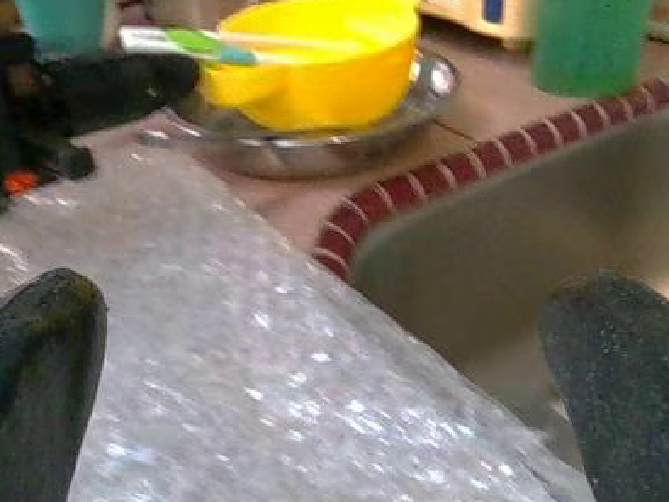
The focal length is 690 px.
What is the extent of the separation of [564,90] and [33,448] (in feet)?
1.294

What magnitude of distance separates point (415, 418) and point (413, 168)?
19.6cm

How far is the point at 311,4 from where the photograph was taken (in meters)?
0.399

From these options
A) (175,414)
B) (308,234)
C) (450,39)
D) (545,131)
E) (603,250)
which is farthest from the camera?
(450,39)

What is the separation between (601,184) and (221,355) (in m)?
0.291

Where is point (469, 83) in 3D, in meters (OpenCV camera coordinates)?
(0.082, -0.103, 0.432)

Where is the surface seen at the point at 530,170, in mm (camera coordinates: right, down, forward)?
(104, -43, 376)

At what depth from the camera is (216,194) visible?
0.292m

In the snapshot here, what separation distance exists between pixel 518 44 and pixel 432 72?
0.091m

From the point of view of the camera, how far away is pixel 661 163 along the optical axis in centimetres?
42.3

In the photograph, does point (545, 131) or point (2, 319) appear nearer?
point (2, 319)

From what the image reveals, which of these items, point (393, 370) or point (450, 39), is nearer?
point (393, 370)

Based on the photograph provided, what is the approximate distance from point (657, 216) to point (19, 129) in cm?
36.9

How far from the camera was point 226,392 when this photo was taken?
18.8 cm

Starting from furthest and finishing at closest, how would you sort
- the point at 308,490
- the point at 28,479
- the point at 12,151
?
the point at 12,151, the point at 308,490, the point at 28,479

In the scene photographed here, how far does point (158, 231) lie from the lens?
0.271 meters

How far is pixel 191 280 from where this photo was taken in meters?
0.238

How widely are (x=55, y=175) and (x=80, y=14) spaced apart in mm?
318

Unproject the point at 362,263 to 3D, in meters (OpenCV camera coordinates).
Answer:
(0.012, 0.006, 0.315)

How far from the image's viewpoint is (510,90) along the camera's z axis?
1.379 feet

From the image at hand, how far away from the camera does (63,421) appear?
79 mm

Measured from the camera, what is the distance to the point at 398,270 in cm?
34.3

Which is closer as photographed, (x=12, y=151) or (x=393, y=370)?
(x=393, y=370)
